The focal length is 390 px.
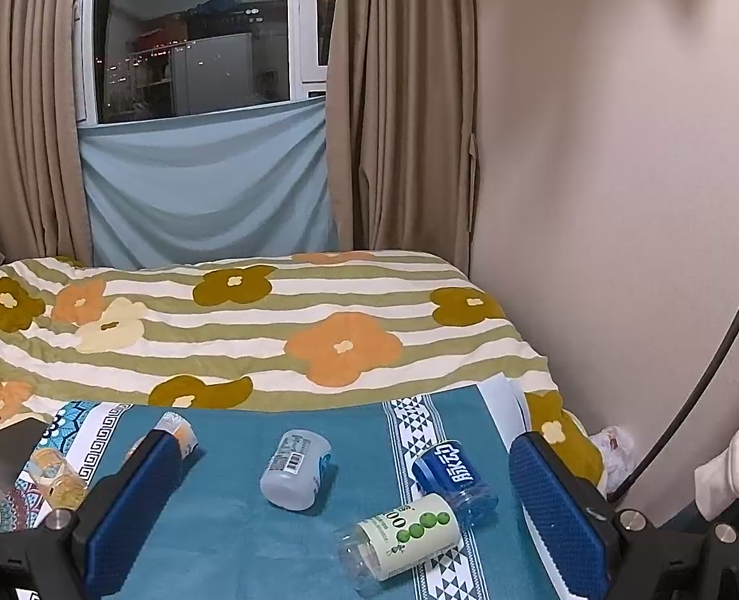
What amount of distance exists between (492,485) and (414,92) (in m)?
1.352

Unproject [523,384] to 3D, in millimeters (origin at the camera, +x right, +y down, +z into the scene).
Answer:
(317, 168, 751)

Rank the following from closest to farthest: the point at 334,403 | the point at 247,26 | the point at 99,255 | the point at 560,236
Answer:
1. the point at 334,403
2. the point at 560,236
3. the point at 247,26
4. the point at 99,255

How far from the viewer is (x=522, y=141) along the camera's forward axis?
1100mm

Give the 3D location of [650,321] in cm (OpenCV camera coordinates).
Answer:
(59.6, 3.5, 67.6)

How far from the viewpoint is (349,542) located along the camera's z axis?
0.313 metres

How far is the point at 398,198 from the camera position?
1550 mm

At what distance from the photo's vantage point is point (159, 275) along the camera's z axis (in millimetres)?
1220

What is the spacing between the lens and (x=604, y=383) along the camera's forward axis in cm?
82.6

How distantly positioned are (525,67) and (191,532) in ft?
4.429

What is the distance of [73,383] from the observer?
784 mm

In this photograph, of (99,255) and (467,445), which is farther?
(99,255)

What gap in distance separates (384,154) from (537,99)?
0.630m

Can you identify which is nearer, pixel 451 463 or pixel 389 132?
pixel 451 463

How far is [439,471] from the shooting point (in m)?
0.368

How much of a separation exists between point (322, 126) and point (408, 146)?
14.19 inches

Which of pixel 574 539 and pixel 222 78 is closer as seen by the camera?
pixel 574 539

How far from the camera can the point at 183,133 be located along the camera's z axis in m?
1.367

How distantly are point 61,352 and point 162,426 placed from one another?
0.804 m

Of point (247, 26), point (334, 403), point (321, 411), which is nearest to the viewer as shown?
point (321, 411)

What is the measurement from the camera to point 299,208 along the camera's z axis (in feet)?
5.338

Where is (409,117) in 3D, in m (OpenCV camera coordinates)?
(0.160, -0.689, 1.372)

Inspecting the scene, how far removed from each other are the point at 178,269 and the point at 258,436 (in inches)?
39.61
